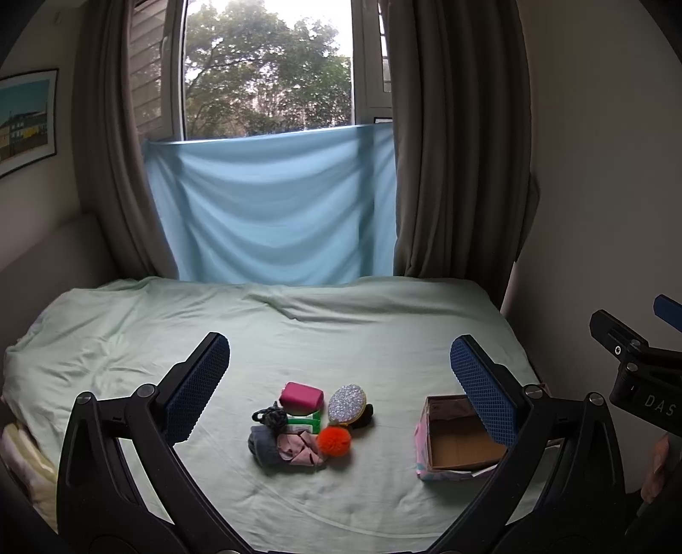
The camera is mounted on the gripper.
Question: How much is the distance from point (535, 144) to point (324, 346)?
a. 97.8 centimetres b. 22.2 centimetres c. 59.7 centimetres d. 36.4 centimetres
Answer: a

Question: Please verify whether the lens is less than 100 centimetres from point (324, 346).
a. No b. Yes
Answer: b

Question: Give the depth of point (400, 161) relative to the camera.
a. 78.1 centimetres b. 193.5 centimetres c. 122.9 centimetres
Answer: a

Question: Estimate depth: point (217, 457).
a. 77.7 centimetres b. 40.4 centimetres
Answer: b

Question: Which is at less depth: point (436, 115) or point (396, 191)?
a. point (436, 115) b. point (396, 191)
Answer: a

